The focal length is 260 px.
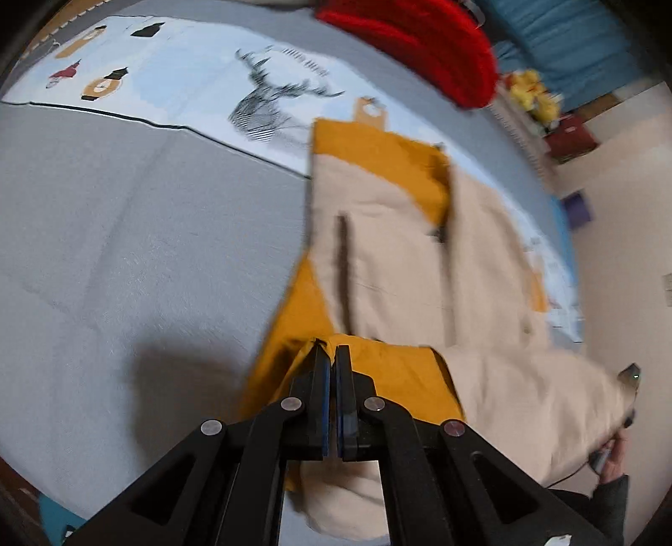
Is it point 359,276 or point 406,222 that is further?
point 406,222

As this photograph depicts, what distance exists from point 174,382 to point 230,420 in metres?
0.050

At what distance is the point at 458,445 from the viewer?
54mm

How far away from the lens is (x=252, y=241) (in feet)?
0.685

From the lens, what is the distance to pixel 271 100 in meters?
0.266

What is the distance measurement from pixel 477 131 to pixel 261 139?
0.709m

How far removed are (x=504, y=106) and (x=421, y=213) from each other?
4.196 feet

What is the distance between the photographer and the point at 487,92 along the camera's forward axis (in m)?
0.535

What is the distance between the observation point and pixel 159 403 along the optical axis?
134 mm

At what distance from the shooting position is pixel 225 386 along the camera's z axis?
0.538 ft

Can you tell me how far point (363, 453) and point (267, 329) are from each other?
0.146 metres

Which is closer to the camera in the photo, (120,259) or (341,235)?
(120,259)

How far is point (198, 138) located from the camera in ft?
0.680

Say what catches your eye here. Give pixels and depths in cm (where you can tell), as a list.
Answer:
- beige-and-mustard garment [390, 251]: 24.1 cm
- grey bed [124, 234]: 15.4 cm
- pale printed sheet [188, 79]

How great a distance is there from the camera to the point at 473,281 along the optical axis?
0.928 ft

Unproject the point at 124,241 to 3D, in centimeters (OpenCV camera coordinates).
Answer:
(-16.5, -2.7, 15.3)

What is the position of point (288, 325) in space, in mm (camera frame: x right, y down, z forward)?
(-37, 40, 195)

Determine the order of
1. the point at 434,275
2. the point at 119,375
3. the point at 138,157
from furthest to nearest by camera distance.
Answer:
the point at 434,275
the point at 138,157
the point at 119,375
